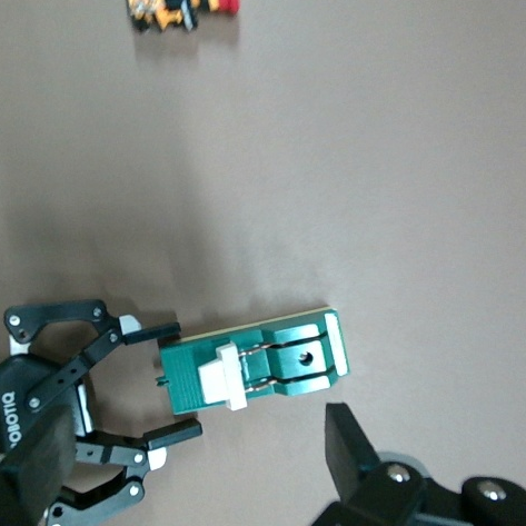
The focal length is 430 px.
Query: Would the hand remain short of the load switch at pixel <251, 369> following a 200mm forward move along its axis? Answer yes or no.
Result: no
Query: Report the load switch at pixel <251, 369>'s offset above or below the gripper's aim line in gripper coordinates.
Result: down: 23mm
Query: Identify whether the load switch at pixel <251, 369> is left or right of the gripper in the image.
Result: right
